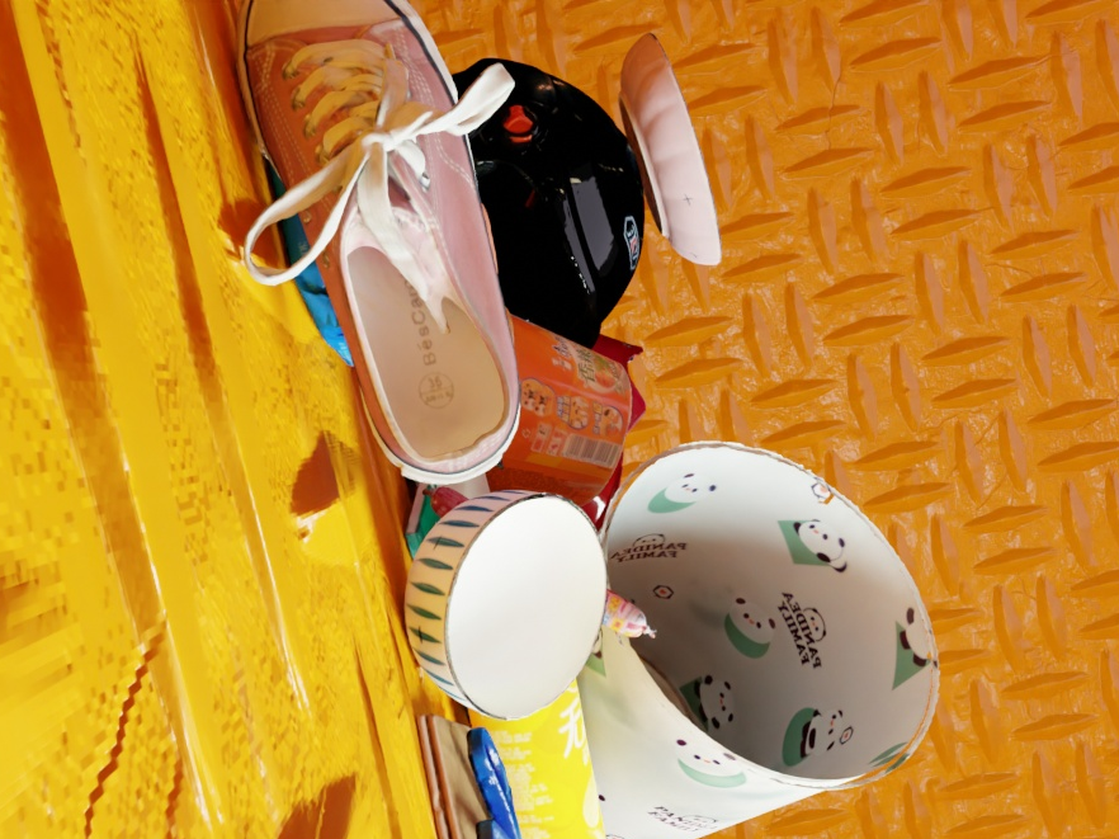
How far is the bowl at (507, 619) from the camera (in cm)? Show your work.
Endpoints: (505, 491), (505, 719)
Physical size ≈ 11.9 cm
Apparent size = 719 - 491 = 228 px
Focal length ≈ 1160 px
Depth = focal length * physical size / apparent size = 1160 * 11.9 / 228 = 60.5 cm
